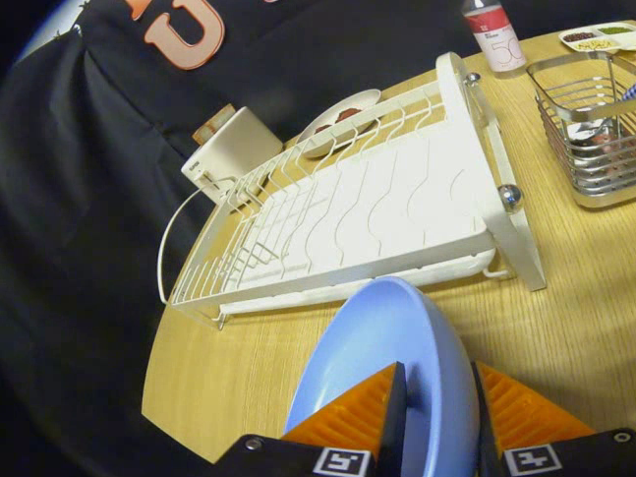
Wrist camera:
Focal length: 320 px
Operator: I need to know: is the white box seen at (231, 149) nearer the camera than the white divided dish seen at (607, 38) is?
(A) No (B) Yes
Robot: A
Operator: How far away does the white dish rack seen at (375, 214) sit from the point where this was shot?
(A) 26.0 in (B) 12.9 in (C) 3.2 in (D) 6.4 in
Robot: B
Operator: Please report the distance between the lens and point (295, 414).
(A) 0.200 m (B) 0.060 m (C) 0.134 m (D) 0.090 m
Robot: A
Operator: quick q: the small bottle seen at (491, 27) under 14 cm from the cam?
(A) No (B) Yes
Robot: A
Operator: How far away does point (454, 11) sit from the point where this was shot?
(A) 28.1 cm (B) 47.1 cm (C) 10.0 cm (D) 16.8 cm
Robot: B
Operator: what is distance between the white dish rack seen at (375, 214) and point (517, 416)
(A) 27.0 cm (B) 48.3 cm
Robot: A
